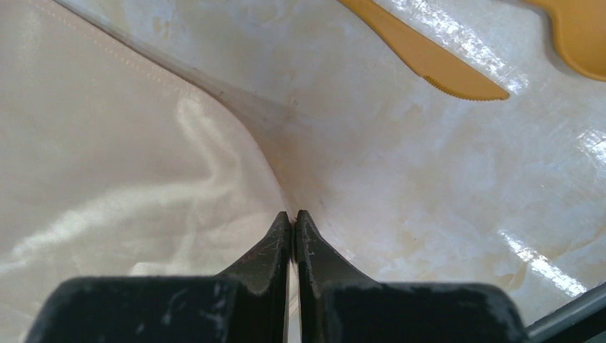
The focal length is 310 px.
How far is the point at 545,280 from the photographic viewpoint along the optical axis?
0.561 feet

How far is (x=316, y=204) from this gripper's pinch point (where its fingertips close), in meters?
0.024

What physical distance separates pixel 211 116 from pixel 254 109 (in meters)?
0.021

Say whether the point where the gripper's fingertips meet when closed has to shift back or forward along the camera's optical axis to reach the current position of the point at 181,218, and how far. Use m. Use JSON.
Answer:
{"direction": "forward", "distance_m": 0.034}

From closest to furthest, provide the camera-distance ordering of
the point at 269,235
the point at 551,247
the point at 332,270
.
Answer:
the point at 332,270 < the point at 269,235 < the point at 551,247

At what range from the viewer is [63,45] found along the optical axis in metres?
0.151

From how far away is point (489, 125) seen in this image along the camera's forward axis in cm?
14.0

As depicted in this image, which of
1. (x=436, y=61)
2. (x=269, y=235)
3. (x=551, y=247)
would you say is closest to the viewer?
(x=269, y=235)

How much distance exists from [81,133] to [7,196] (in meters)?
0.080

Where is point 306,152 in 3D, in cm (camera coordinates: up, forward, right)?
(1.1, 15.8, 0.1)

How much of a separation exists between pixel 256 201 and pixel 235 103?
5.4cm

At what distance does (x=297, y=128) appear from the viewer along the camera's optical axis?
154mm

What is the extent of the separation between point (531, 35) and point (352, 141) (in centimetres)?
8.4

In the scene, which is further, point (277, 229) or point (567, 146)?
point (567, 146)

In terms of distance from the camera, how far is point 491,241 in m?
0.165

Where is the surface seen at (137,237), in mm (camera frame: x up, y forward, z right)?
(-41, 196, -106)

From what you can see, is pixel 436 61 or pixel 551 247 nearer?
pixel 436 61

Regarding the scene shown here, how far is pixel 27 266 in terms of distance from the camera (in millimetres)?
222

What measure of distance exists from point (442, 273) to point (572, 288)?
71 mm

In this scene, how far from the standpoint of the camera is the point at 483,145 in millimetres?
145

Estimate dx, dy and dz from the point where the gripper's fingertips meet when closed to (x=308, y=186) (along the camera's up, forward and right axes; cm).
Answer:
(1.3, 1.8, 0.7)

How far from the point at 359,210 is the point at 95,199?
158 millimetres

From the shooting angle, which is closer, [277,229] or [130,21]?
[277,229]

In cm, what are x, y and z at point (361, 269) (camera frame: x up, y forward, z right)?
(-5.7, 18.5, 3.5)

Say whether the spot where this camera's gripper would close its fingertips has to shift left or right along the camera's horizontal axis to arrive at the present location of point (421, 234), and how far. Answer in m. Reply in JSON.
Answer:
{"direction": "right", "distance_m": 0.069}

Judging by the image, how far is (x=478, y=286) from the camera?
1.31 inches

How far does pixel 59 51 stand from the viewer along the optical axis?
15.3 cm
